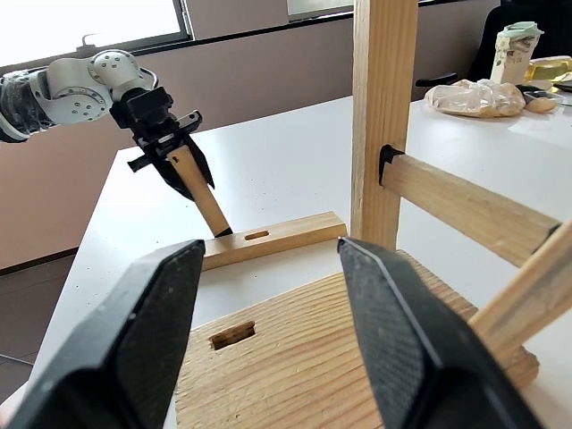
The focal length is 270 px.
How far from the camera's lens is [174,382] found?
0.252 feet

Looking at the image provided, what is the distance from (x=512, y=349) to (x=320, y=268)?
18.1cm

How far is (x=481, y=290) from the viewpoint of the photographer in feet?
0.811

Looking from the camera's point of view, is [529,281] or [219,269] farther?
[219,269]

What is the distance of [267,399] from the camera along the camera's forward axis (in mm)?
176

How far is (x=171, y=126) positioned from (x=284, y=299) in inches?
9.24

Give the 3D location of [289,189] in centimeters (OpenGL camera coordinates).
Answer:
(1.2, 6.7, -44.5)

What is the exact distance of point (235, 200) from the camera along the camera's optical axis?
441 mm

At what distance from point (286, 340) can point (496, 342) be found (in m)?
0.129

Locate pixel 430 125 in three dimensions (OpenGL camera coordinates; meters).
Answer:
(0.317, 0.222, -0.578)

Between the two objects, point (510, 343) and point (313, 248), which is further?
point (313, 248)

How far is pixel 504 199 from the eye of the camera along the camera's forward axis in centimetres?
12.8

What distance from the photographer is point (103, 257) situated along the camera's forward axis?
0.370 meters

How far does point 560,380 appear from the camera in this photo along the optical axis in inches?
7.16

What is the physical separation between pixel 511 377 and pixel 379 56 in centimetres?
21.5

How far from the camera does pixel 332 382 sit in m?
0.179

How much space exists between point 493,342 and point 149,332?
151mm

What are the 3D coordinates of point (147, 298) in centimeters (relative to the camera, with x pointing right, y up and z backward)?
(-3.2, -1.6, -6.5)

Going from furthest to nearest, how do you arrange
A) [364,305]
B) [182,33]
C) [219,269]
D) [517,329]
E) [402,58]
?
[182,33], [219,269], [402,58], [517,329], [364,305]

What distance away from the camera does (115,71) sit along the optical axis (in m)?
0.302

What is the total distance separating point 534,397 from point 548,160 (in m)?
0.390

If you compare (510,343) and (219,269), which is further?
(219,269)

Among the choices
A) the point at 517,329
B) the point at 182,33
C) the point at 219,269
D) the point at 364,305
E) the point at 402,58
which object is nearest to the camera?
the point at 364,305
